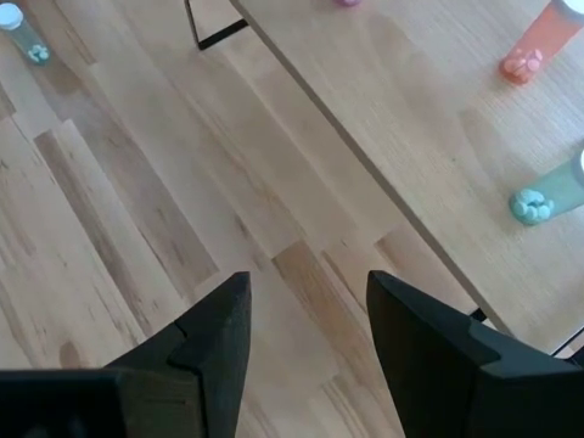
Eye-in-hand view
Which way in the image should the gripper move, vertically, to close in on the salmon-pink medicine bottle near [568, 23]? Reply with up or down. Up
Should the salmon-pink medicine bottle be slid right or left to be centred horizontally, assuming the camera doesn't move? Left
